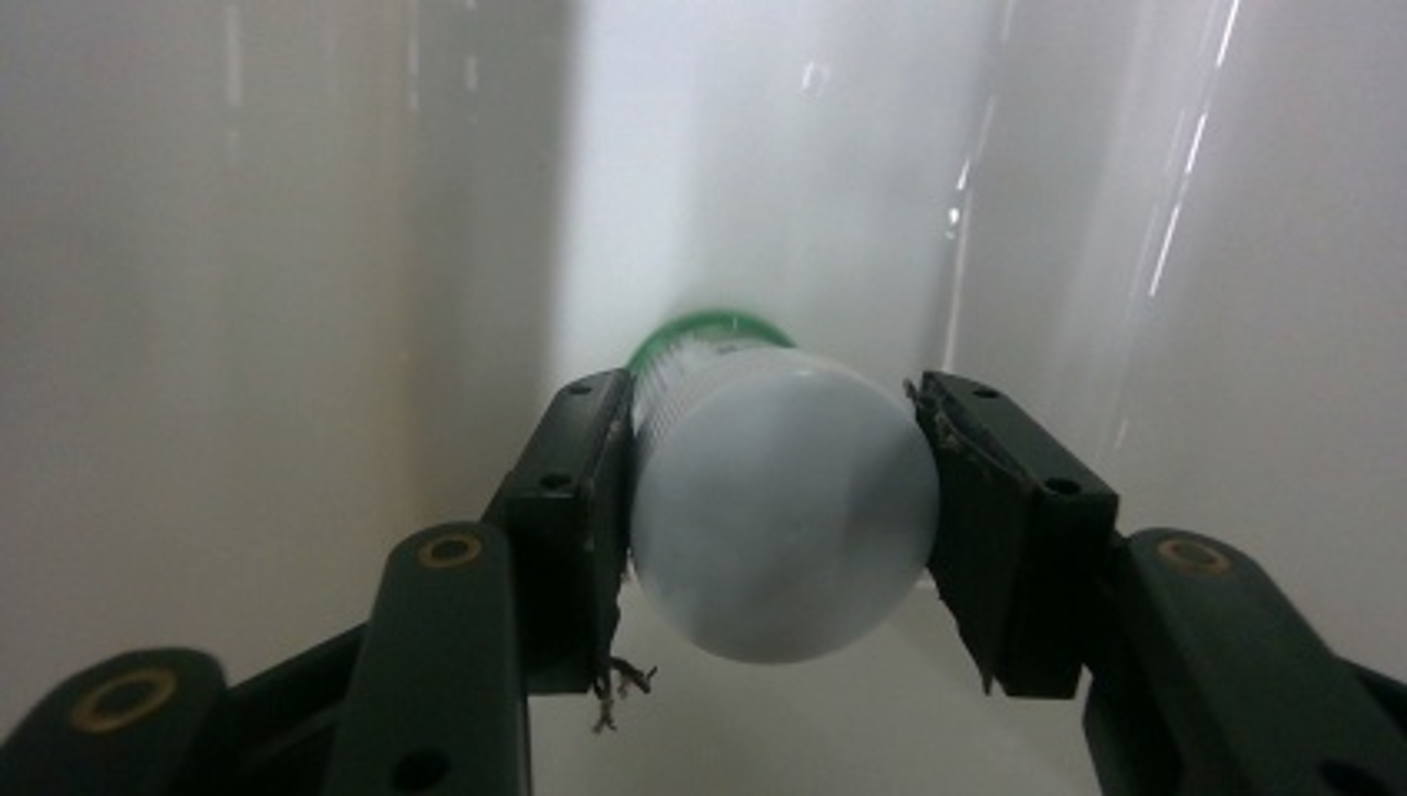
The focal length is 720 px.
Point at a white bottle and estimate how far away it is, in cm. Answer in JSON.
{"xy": [781, 505], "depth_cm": 8.8}
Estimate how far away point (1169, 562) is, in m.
0.07
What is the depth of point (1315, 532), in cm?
17.3
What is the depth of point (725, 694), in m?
0.18
